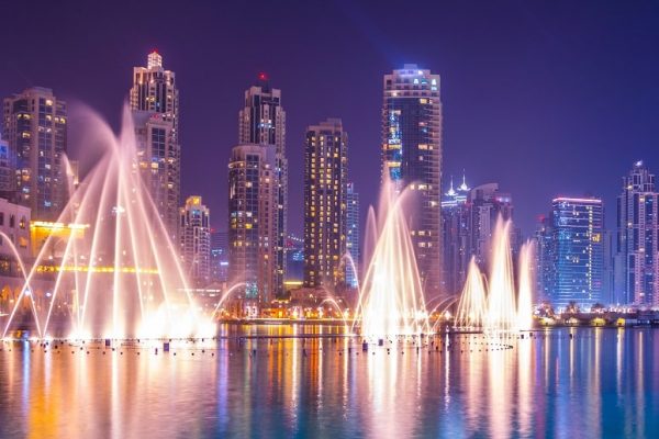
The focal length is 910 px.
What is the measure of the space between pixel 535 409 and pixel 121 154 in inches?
2054

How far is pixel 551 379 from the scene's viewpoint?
151 feet

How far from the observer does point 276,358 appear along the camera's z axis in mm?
56844

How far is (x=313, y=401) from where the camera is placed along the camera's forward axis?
35.5 m

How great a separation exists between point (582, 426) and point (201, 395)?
1473 cm

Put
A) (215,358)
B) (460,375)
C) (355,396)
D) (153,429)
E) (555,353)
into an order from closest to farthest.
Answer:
(153,429) → (355,396) → (460,375) → (215,358) → (555,353)

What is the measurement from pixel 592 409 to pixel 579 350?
41398 millimetres

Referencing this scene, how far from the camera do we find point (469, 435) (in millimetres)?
27781

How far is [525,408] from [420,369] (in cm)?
1603

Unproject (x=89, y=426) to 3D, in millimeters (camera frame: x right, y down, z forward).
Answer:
(-7453, 6429, 28297)

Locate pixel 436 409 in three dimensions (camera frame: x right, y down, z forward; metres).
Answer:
(3.89, 6.92, 33.09)

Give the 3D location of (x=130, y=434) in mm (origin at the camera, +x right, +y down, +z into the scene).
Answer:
(-5921, 6377, 27062)

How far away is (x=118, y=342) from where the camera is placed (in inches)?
2672

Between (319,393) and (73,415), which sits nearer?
(73,415)

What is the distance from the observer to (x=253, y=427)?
28.9 m

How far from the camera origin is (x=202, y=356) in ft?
188

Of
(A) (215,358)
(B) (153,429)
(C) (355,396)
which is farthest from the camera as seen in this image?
(A) (215,358)

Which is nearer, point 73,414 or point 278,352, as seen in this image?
point 73,414

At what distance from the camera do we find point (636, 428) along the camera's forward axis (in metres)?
30.4

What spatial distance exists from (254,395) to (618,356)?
1601 inches

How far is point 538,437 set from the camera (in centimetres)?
2781

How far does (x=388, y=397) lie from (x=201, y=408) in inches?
315

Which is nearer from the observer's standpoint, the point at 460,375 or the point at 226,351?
the point at 460,375
